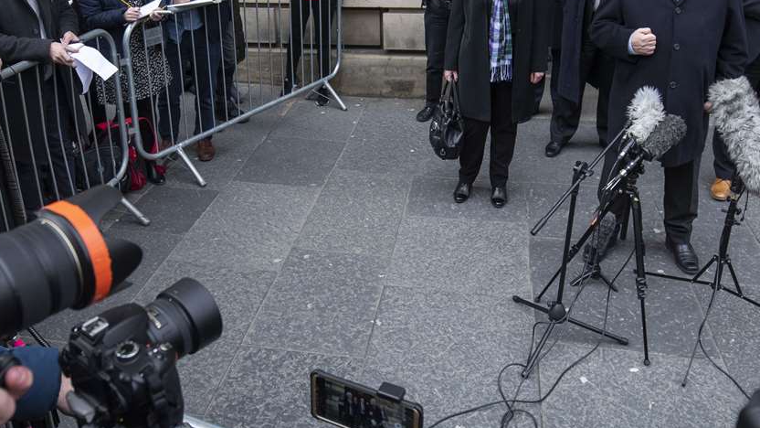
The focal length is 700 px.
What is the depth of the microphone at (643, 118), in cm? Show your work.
Edges: (643, 86), (643, 142)
True size across the line of sight ~ 27.5 cm
Apparent size = 142 - 86 = 56 px
Depth = focal length * true size / apparent size = 700 * 27.5 / 56 = 343.8 cm
